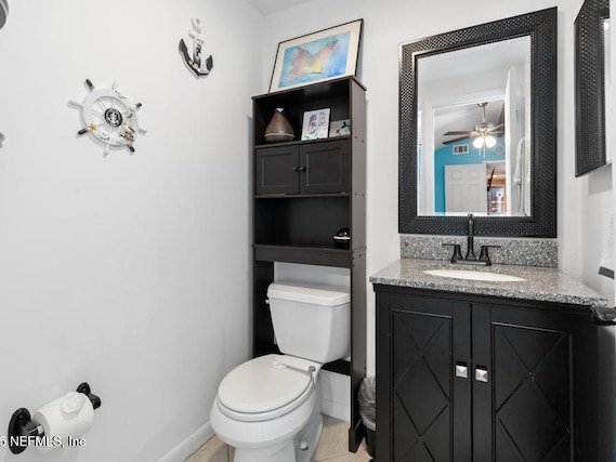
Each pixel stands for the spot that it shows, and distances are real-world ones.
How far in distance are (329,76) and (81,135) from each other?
1325 mm

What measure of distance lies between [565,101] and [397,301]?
1.21 m

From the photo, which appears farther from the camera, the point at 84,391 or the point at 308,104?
the point at 308,104

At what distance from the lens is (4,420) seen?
1.04 m

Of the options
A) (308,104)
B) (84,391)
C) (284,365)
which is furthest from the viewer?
(308,104)

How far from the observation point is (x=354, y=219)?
1.76 meters

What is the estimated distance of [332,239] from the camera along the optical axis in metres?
2.01

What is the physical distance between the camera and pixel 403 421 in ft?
4.30

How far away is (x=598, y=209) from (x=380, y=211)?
0.94 meters

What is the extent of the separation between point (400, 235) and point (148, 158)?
4.36ft

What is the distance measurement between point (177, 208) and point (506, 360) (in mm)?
1521

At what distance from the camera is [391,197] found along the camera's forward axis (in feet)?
6.08

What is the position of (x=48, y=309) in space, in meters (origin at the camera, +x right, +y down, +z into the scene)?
(-0.91, 0.28, 1.15)

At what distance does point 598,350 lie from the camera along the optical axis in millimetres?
1036

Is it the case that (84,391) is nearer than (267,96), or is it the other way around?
(84,391)

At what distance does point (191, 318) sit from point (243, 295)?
40cm

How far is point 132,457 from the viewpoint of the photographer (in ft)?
4.62

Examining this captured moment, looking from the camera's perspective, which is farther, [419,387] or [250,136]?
[250,136]

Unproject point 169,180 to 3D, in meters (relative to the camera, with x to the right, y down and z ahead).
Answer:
(-0.66, -0.24, 1.57)

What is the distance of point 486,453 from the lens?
116 cm

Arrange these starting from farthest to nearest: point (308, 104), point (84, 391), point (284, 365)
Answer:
1. point (308, 104)
2. point (284, 365)
3. point (84, 391)

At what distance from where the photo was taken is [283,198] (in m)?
2.12

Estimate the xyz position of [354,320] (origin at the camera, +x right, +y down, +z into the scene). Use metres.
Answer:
(0.25, 0.48, 1.76)
